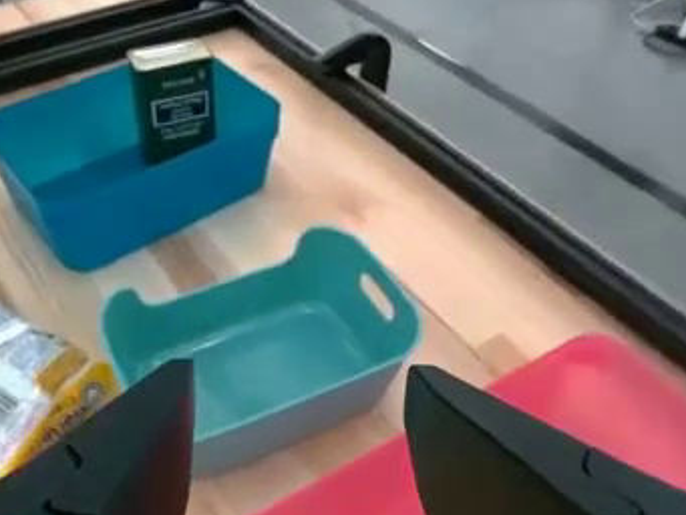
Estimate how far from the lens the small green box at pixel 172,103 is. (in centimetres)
47.4
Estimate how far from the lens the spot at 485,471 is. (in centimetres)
8.1
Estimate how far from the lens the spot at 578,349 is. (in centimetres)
34.4
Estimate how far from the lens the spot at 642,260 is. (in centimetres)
186.5
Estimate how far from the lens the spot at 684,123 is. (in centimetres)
236.7
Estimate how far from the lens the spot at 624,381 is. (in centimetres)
34.0
